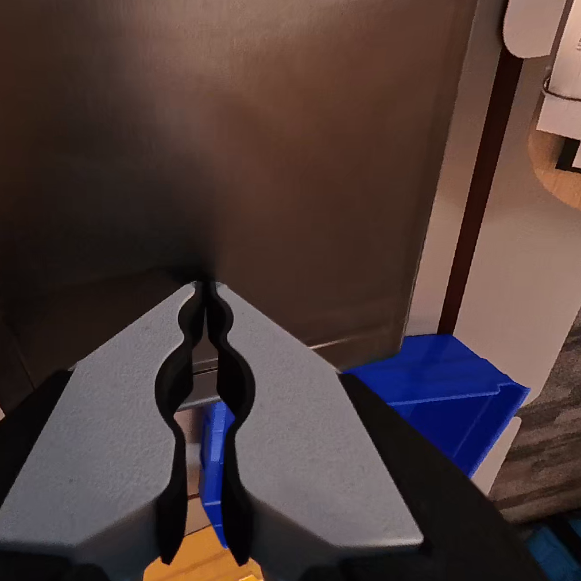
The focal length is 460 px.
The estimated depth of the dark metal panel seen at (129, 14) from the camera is 105mm.
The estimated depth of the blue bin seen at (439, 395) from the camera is 444mm.
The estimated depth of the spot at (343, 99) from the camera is 137mm.
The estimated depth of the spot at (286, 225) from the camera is 151mm.
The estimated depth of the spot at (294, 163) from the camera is 141mm.
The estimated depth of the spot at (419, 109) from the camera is 148mm.
